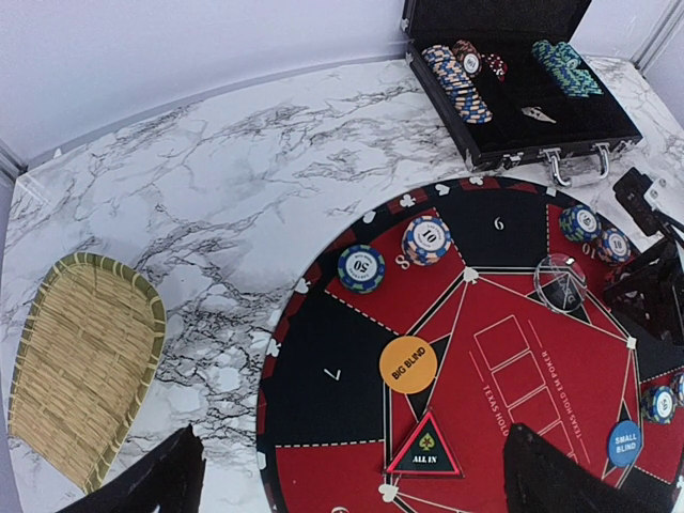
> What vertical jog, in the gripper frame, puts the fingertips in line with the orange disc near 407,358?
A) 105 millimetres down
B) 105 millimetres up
A
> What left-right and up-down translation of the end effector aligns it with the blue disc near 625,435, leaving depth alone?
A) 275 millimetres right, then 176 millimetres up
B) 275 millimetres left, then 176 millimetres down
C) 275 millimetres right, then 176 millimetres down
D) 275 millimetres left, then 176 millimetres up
C
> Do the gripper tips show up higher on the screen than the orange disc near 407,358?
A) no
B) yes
A
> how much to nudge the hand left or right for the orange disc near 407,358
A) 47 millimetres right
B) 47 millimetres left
A
